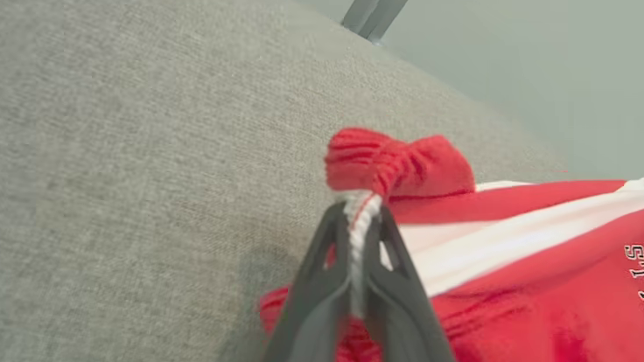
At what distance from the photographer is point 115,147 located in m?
0.131

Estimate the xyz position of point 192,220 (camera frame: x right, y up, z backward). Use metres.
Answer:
(-0.038, -0.012, -0.129)

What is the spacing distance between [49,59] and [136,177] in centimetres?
5.1

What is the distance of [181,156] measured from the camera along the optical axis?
14.1 cm

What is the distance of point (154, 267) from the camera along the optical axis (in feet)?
0.376

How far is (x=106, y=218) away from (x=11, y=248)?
22 mm

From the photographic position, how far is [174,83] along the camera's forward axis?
0.161m

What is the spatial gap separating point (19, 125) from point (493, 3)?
586 mm

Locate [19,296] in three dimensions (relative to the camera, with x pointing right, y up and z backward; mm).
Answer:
(-67, -26, -95)

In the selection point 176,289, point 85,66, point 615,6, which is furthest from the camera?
point 615,6

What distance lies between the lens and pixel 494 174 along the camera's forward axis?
0.859 ft

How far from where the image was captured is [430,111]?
27.1 cm

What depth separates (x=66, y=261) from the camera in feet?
0.343

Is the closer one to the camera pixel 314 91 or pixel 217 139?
pixel 217 139

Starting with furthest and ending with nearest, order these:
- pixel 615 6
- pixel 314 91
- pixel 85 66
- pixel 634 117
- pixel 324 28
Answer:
pixel 634 117 → pixel 615 6 → pixel 324 28 → pixel 314 91 → pixel 85 66

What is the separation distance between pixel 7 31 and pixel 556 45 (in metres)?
0.659

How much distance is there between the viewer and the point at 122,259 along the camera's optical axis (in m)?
0.112

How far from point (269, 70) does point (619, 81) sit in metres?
0.675

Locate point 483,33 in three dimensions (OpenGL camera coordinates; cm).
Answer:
(22.7, 20.8, -59.2)

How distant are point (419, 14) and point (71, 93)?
0.523 meters

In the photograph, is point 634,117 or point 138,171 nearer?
point 138,171

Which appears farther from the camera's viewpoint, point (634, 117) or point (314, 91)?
point (634, 117)

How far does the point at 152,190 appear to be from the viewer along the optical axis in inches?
5.05
